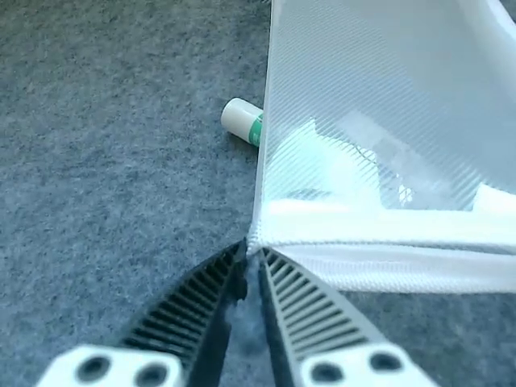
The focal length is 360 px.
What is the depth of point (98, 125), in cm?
25.4
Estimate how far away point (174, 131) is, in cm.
24.1
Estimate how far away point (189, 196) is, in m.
0.214
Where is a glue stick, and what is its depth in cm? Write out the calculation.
Location: (240, 118)
Endpoints: (236, 135), (252, 104)
Apparent size = √((252 − 236)² + (135 − 104)²) = 35 px
Actual size ≈ 2.1 cm
Distance from the camera = focal length × actual size ÷ apparent size = 360 × 2.1 ÷ 35 = 21.6 cm
